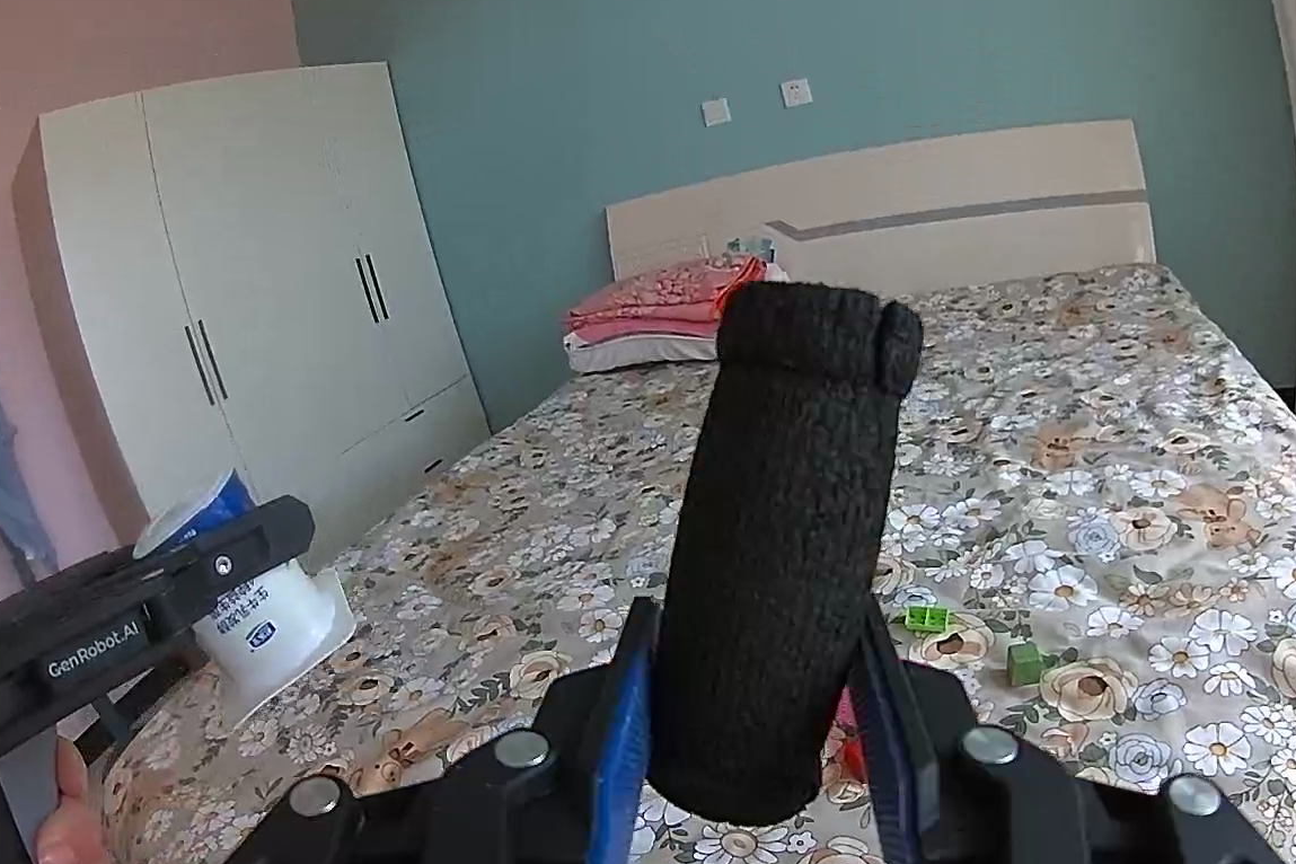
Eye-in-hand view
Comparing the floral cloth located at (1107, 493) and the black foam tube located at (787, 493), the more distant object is the floral cloth.
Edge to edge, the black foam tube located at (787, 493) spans 30 millimeters.
